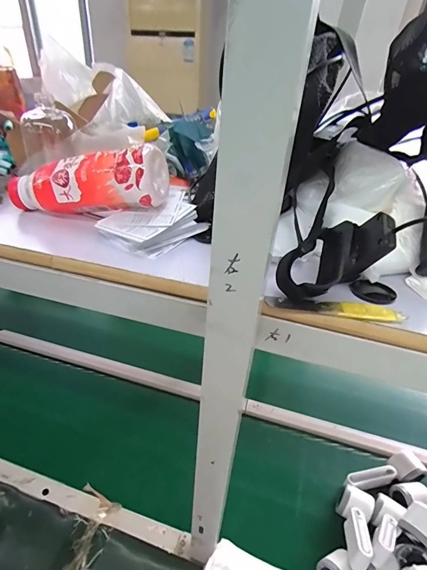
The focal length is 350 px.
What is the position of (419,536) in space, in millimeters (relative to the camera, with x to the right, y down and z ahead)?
(346, 423, 580)

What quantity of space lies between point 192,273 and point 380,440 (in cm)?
67.3

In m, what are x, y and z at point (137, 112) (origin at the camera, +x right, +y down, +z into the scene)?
(-0.166, -0.367, 0.782)

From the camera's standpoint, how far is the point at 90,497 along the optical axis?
649mm

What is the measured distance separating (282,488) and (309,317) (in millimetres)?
517

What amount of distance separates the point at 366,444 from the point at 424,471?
117 mm

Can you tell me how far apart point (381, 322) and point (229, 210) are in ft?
0.523

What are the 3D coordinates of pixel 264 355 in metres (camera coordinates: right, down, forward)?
(0.145, 0.202, 0.999)

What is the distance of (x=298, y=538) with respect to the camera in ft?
2.012

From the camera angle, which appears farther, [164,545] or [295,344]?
[295,344]

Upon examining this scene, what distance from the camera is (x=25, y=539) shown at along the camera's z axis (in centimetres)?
57.3

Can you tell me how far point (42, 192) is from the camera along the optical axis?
1.359ft

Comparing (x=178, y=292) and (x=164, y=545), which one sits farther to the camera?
(x=164, y=545)

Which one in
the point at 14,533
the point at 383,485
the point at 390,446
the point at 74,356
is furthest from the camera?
the point at 74,356

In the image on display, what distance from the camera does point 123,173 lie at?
379 mm

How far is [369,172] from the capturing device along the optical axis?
39.1 centimetres

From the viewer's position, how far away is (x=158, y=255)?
373 mm

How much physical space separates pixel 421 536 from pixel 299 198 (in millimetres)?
597

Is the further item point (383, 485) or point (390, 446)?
point (390, 446)

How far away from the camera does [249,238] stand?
24.4 centimetres

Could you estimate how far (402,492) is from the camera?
68.1cm

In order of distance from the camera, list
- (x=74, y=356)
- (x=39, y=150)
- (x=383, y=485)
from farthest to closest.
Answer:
1. (x=74, y=356)
2. (x=383, y=485)
3. (x=39, y=150)

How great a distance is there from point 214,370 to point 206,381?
0.057 feet
